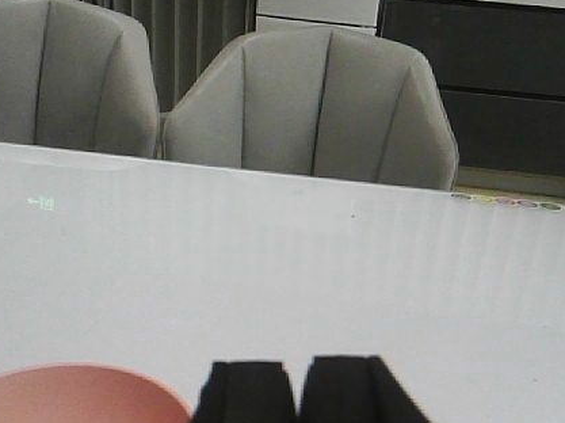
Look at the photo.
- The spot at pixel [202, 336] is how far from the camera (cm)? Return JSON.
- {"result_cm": 50.1}
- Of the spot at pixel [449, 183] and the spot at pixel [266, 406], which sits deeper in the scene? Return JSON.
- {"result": "spot at pixel [449, 183]"}
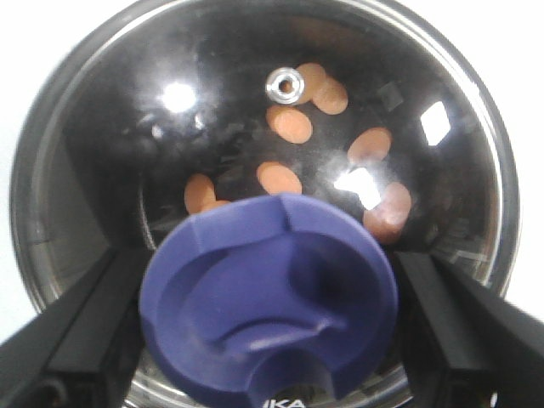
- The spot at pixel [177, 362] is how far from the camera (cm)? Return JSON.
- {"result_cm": 8.6}
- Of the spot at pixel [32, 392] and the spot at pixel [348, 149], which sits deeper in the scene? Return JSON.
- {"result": "spot at pixel [348, 149]"}
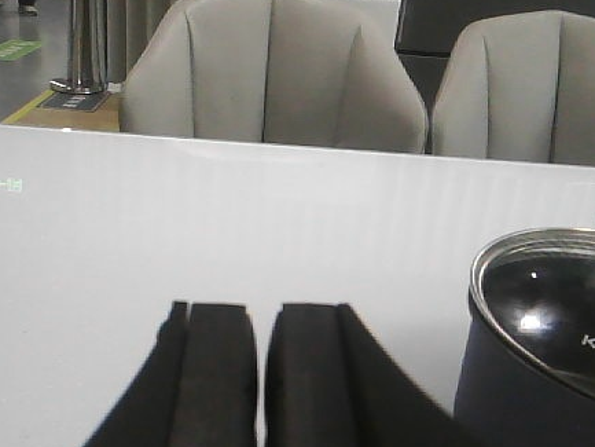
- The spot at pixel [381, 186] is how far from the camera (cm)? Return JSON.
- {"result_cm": 77.1}
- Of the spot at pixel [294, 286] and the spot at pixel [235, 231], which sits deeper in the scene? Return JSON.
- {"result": "spot at pixel [235, 231]"}
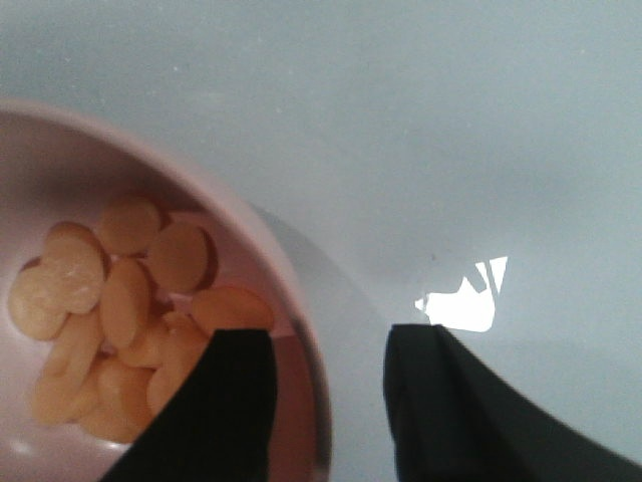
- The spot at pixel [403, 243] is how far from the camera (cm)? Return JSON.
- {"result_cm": 15.8}
